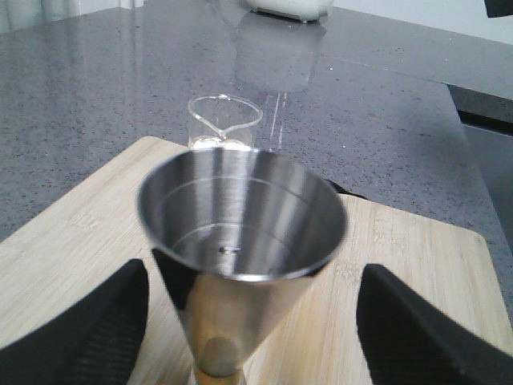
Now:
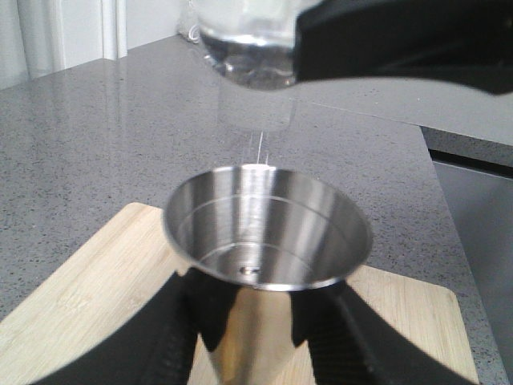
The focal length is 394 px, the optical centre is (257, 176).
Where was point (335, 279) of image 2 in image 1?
on the gripper
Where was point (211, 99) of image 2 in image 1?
[229, 50]
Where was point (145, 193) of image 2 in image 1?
[160, 131]
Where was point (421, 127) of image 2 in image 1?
[448, 86]
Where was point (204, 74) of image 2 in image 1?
[222, 26]
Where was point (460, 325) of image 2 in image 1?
[489, 266]
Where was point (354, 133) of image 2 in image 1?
[378, 88]
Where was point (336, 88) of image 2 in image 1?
[359, 45]
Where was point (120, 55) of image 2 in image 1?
[136, 5]
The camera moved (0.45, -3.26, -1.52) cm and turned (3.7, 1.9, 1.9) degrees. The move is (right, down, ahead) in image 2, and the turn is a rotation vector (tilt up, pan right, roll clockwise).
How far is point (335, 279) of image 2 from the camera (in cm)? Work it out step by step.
Match in image 1: it moves with the camera, so can't triangulate
Estimated depth ~ 8.7 cm
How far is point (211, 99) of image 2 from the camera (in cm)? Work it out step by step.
Match in image 1: (229, 50)
Lens distortion: small
Corrected for the turn = (229, 50) rotated by (-3.7, -1.9, -1.9) degrees = (213, 78)
Disparity in y = 78 - 99 = -21 px
Pixels from centre = 78 - 176 = -98 px
Depth = (focal length * move down - pixels from centre * move ahead) / disparity = (394 * (-3.26) - (-98) * (-1.52)) / (-21) = (-1284.44 - 148.96) / (-21) = -1433.4 / (-21) = 68.3 cm
